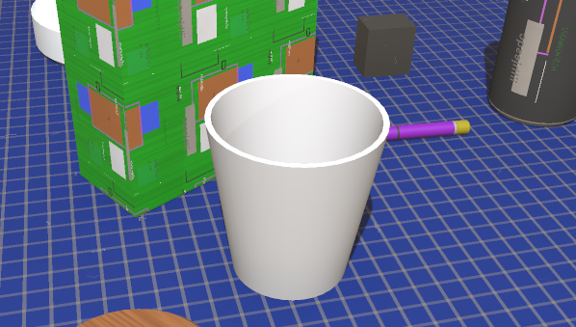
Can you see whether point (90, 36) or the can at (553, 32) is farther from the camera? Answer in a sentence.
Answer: Of the pair point (90, 36) and the can at (553, 32), the one farther out is the can at (553, 32).
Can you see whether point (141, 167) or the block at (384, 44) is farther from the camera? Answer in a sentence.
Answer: Of the pair point (141, 167) and the block at (384, 44), the one farther out is the block at (384, 44).
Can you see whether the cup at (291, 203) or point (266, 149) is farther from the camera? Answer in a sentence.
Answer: Of the pair the cup at (291, 203) and point (266, 149), the one farther out is point (266, 149).
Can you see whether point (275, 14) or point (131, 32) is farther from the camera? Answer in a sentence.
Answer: Of the pair point (275, 14) and point (131, 32), the one farther out is point (275, 14).
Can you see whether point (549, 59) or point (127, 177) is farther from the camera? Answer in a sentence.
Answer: Of the pair point (549, 59) and point (127, 177), the one farther out is point (549, 59).
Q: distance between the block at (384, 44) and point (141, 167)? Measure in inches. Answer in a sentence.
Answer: The straight-line distance between the block at (384, 44) and point (141, 167) is 9.8 in.
